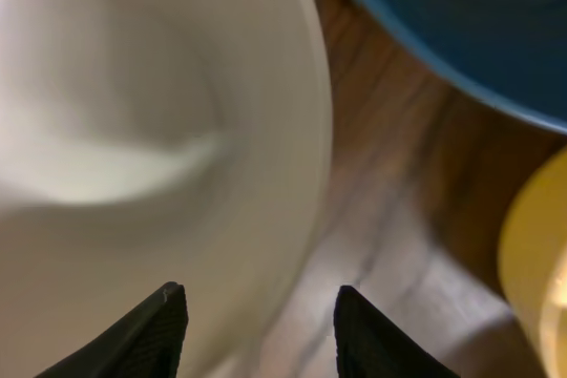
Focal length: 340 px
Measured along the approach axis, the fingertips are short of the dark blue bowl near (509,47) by 4.8 centimetres.
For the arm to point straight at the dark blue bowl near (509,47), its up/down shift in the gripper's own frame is 6.7 centimetres up.
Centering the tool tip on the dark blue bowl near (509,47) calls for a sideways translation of 8.3 centimetres to the right.
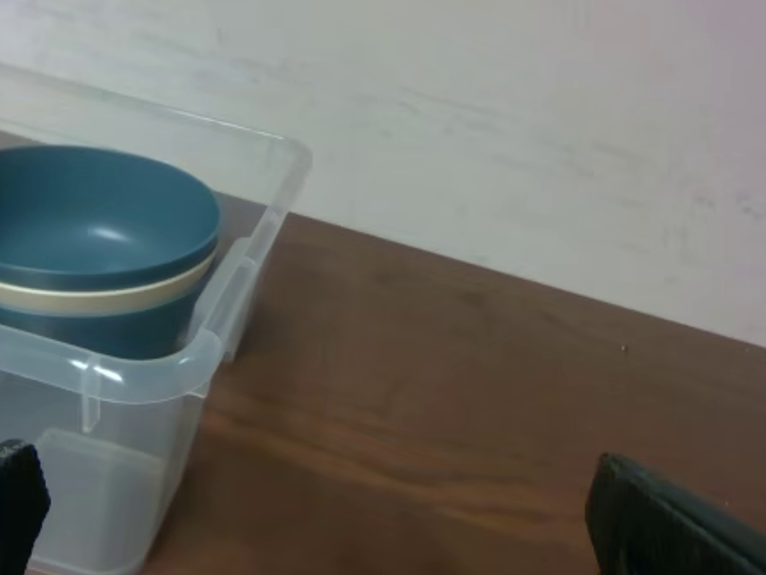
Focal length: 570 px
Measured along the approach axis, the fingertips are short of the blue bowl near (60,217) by 29.3 centimetres.
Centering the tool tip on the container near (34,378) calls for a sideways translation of 7.5 centimetres to the left.
